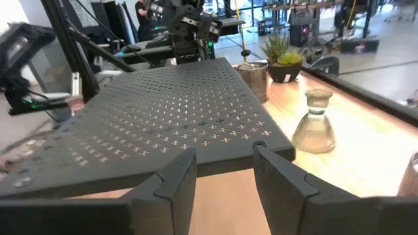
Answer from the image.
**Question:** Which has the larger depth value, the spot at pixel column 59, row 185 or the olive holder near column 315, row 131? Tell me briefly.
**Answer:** That would be the olive holder near column 315, row 131.

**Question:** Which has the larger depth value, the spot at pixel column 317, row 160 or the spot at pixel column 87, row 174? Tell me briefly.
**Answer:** That would be the spot at pixel column 317, row 160.

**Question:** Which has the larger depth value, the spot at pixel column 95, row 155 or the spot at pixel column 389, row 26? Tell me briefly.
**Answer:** That would be the spot at pixel column 389, row 26.

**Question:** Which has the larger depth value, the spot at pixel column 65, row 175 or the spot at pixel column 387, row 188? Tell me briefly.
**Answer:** That would be the spot at pixel column 387, row 188.

